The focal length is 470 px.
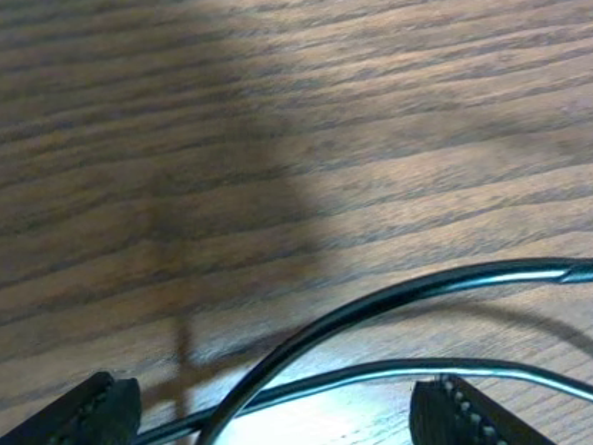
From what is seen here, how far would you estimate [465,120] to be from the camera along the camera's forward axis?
142mm

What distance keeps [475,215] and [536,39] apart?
0.059 m

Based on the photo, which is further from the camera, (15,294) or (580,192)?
(580,192)

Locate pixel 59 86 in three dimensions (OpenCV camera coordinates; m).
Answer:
(-0.059, -0.034, 0.113)

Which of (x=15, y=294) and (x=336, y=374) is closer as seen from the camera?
(x=15, y=294)

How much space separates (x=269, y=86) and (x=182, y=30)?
0.087ft

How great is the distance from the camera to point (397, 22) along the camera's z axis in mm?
136

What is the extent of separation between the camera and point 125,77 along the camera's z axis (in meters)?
0.117

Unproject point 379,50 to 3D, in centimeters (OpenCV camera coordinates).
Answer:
(2.3, -4.9, 13.5)

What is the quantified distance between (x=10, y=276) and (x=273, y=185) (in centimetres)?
7.0

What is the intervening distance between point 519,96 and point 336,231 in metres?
0.073

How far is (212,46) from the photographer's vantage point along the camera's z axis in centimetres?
12.3

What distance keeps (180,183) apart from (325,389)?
0.070 metres

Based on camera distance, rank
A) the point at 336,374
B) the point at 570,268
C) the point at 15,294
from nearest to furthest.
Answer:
1. the point at 15,294
2. the point at 336,374
3. the point at 570,268

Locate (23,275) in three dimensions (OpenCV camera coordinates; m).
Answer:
(-0.067, 0.013, 0.111)

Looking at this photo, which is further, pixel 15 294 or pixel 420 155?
pixel 420 155

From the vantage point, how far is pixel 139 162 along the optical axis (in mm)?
118

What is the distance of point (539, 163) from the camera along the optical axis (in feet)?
0.489

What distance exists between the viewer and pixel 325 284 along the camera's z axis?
0.429 feet

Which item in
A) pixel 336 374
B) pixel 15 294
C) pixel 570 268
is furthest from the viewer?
pixel 570 268

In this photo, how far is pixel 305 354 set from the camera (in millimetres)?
129

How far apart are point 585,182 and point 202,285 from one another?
12.6 cm

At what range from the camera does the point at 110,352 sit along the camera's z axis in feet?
0.381
